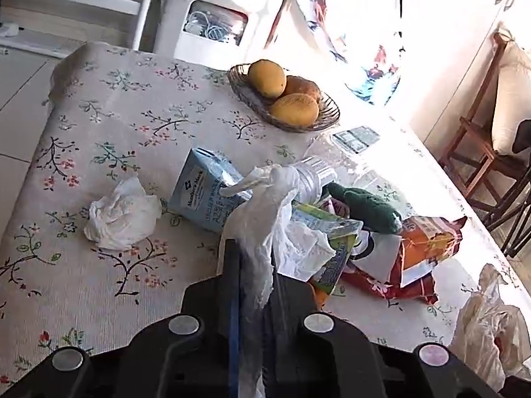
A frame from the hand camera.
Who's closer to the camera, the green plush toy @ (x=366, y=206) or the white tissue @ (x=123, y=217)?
white tissue
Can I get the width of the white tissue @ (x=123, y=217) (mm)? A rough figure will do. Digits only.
35
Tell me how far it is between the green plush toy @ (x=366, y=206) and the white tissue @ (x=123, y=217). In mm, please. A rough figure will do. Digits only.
169
